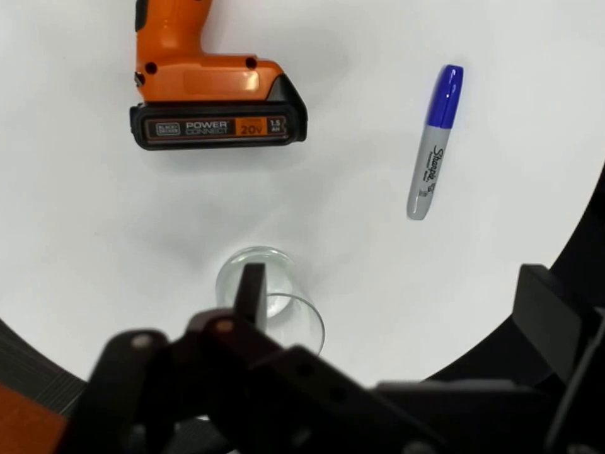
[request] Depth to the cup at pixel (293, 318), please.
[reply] 403 millimetres
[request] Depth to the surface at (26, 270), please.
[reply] 377 millimetres
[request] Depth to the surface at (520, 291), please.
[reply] 157 millimetres
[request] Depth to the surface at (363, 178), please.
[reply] 408 millimetres
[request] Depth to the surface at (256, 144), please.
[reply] 303 millimetres
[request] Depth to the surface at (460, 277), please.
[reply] 470 millimetres
